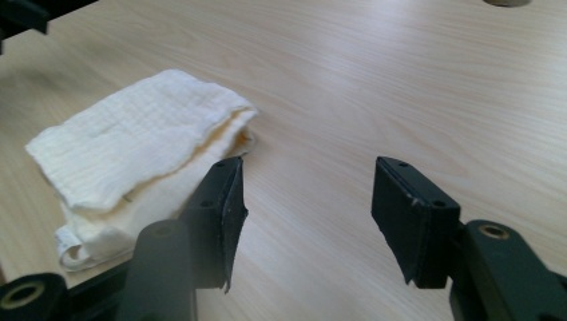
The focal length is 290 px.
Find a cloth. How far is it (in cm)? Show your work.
Pixel: (126, 157)
Edge pixels: (62, 204), (249, 104)
Size in the image = sqrt((249 - 62)^2 + (204 - 104)^2) = 212 px
Real size: about 14.5 cm
Distance from the camera = focal length * real size / size in the image = 290 * 14.5 / 212 = 19.8 cm
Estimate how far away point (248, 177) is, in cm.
20.8
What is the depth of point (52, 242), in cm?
19.4
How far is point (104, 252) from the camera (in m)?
0.180
